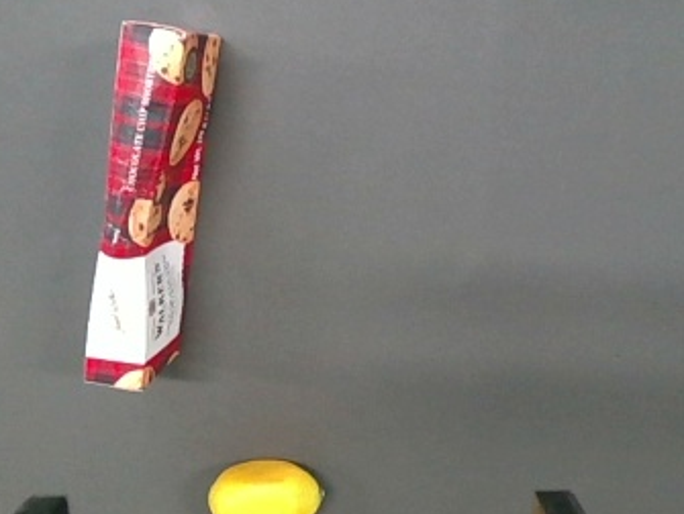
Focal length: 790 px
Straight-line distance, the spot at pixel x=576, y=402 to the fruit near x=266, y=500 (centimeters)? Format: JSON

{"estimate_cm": 24.1}

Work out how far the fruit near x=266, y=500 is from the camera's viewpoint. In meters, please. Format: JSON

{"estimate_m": 0.567}

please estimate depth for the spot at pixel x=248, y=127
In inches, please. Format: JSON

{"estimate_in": 21.7}

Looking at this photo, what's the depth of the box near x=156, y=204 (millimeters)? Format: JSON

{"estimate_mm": 493}

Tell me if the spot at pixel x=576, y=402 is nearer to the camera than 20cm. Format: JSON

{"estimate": false}

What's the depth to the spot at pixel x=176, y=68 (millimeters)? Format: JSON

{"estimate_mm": 466}

